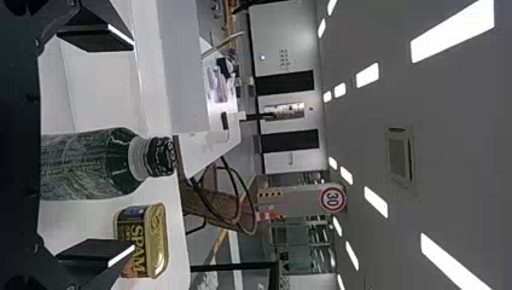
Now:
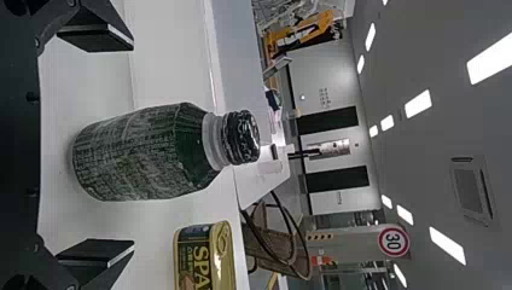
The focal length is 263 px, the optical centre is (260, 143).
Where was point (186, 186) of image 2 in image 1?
[116, 193]
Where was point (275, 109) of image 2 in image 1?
[227, 77]
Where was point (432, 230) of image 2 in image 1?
[366, 189]
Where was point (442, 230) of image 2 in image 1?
[374, 189]
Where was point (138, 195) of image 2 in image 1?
[78, 197]
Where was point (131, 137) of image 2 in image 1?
[69, 158]
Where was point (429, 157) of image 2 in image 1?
[371, 126]
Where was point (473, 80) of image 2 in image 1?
[414, 59]
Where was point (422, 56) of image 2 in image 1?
[376, 28]
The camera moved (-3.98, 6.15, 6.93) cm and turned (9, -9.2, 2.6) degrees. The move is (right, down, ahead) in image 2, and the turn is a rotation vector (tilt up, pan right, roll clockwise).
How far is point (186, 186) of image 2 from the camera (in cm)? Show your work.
In image 1: (116, 193)
Lens distortion: small
Without the rotation = (116, 193) rotated by (-9, 9.2, -2.6) degrees = (165, 238)
Disparity in y = 238 − 186 = 52 px
Pixels from centre = 238 − 143 = 95 px
Depth = (focal length × move down − pixels from centre × move ahead) / disparity = (263 × 6.15 − 95 × 6.93) / 52 = (1617.45 − 658.35) / 52 = 959.1 / 52 = 18.4 cm
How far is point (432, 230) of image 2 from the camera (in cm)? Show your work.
In image 1: (366, 189)
Lens distortion: small
Without the rotation = (366, 189) rotated by (-9, 9.2, -2.6) degrees = (428, 233)
Disparity in x = 428 − 432 = -4 px, too small to triangulate
Depth ≈ 481.2 cm
